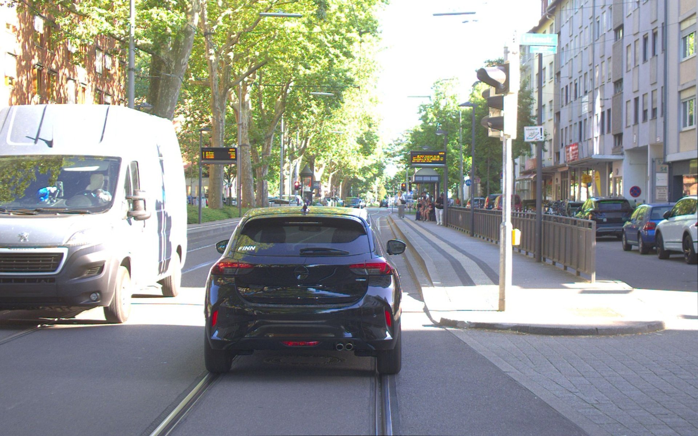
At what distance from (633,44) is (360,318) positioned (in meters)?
55.9

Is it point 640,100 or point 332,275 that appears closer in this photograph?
point 332,275

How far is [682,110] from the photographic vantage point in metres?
51.8

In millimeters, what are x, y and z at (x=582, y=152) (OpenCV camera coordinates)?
(13582, -3495, 71848)

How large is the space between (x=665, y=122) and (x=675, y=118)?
1222 millimetres

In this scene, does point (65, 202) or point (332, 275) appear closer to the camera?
point (332, 275)

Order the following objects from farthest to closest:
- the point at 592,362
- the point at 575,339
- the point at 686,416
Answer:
the point at 575,339 → the point at 592,362 → the point at 686,416

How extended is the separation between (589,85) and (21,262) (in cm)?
6703

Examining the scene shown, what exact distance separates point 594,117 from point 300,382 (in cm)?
6807

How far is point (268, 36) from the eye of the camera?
73.9 meters

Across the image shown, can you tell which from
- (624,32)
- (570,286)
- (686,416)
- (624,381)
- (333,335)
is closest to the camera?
(686,416)

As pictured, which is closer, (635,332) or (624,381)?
(624,381)

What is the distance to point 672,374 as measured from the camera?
10.8 metres

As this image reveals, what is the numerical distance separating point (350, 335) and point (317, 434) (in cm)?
186

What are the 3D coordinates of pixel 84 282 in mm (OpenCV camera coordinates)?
(-2959, 777, 14040)

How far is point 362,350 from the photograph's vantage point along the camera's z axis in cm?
1013

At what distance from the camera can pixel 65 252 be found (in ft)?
46.0

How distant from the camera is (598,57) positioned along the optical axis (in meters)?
74.8

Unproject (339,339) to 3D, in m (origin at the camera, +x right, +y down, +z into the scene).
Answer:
(-0.06, 0.98, 9.69)

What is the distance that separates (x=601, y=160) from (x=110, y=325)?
55883mm

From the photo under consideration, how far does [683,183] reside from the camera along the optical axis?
5231cm

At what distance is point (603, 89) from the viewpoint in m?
73.6

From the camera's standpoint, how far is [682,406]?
925 cm
